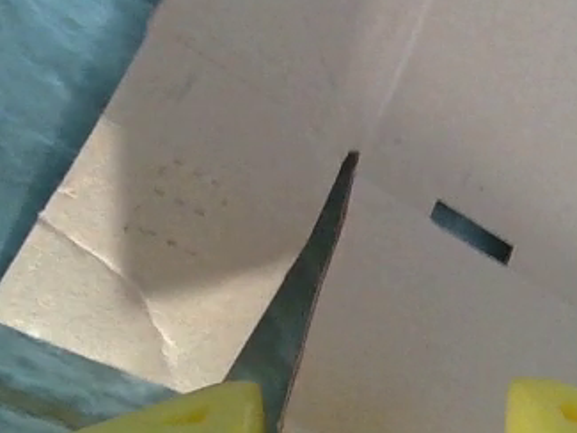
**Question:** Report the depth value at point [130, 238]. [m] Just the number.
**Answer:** 0.101

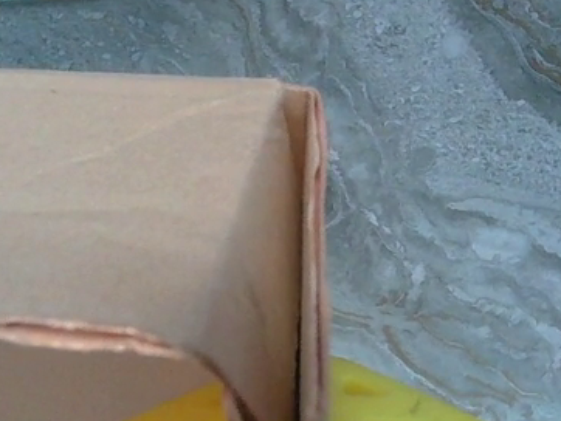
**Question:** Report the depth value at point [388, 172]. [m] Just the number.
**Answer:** 0.275

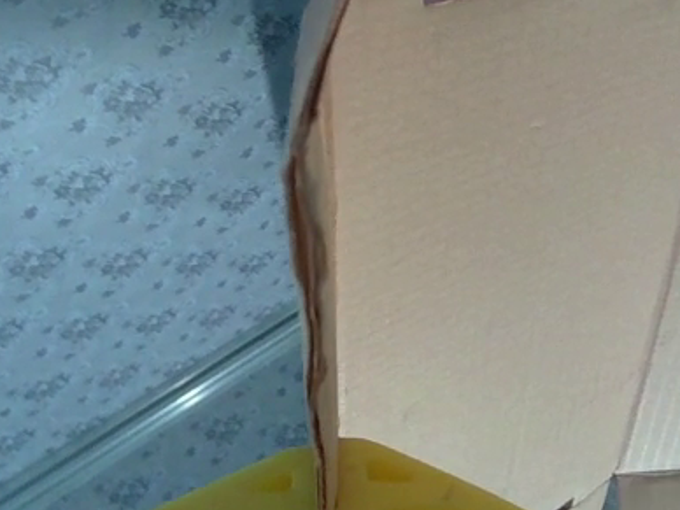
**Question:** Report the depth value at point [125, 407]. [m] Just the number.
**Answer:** 0.831

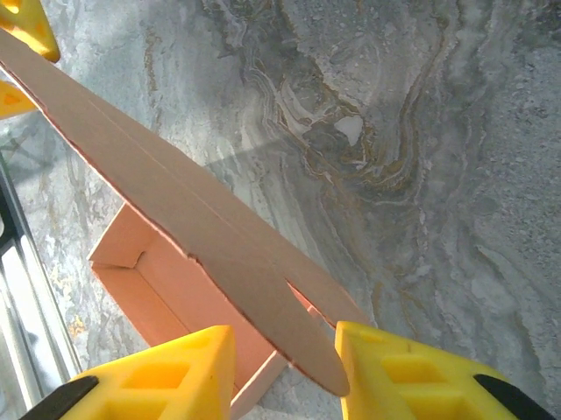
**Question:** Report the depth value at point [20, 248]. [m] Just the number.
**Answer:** 0.335

